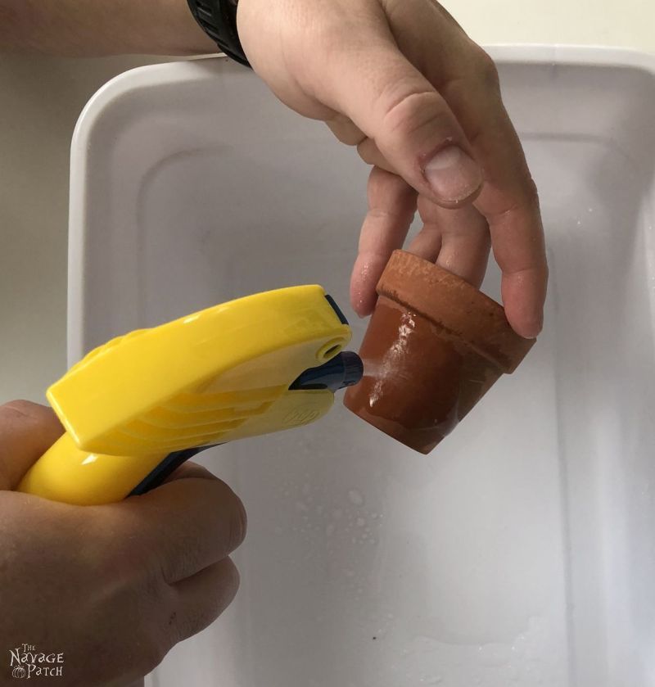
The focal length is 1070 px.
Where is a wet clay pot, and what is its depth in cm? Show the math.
Location: (429, 352)
Opposite edges: (399, 440), (457, 277)
Size in pixels = sqrt((457 - 399)^2 + (440 - 277)^2) = 173 px
Physical size ≈ 6.2 cm
Distance from the camera = focal length * physical size / size in pixels = 1070 * 6.2 / 173 = 38.3 cm
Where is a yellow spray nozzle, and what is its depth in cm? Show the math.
Location: (190, 391)
Opposite edges: (18, 487), (345, 320)
Size in pixels = sqrt((345 - 18)^2 + (487 - 320)^2) = 367 px
Physical size ≈ 9.8 cm
Distance from the camera = focal length * physical size / size in pixels = 1070 * 9.8 / 367 = 28.6 cm
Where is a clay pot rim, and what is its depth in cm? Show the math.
Location: (453, 309)
Opposite edges: (388, 263), (524, 356)
Size in pixels = sqrt((524 - 388)^2 + (356 - 263)^2) = 165 px
Physical size ≈ 5.7 cm
Distance from the camera = focal length * physical size / size in pixels = 1070 * 5.7 / 165 = 37.0 cm
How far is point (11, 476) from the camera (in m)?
0.331
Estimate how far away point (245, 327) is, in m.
0.279
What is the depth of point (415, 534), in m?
0.478
